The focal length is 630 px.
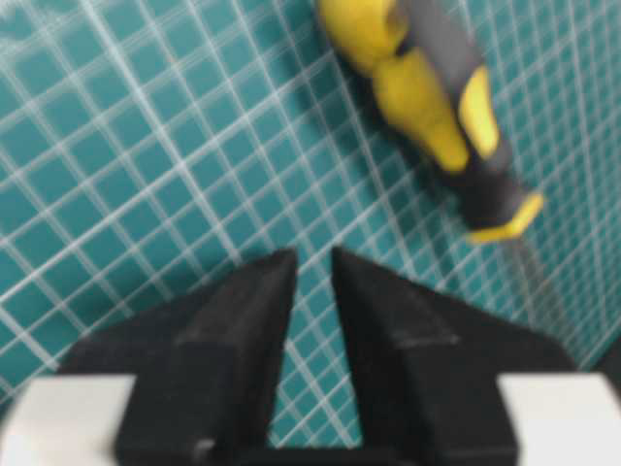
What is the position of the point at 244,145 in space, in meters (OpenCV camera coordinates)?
(-0.015, -0.023, 0.152)

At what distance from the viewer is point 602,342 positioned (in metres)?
0.321

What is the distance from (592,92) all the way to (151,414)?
218mm

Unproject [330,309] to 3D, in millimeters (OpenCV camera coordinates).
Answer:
(7, 20, 191)

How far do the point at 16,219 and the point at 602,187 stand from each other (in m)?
0.228

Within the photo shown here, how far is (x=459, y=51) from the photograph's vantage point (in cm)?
13.8

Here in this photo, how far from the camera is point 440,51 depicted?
5.37 inches

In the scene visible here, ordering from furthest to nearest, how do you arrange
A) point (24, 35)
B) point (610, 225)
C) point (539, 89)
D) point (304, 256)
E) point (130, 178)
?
point (610, 225) > point (539, 89) > point (304, 256) > point (130, 178) > point (24, 35)

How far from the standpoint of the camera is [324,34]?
6.11 inches

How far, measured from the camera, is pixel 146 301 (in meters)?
0.152

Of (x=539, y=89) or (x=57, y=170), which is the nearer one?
(x=57, y=170)

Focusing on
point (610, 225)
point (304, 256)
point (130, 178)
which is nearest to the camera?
point (130, 178)

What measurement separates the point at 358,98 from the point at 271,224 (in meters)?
0.041

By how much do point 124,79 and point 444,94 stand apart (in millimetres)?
69

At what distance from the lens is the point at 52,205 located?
0.130 metres

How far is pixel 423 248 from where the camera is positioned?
0.677 feet

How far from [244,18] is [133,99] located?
1.23 inches

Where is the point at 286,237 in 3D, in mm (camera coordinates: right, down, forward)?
(-5, -1, 170)

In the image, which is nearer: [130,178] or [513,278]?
[130,178]

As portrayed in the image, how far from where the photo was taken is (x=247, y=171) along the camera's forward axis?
155 mm

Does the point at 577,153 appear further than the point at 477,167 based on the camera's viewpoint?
Yes

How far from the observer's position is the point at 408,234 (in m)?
0.200

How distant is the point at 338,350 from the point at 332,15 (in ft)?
0.342
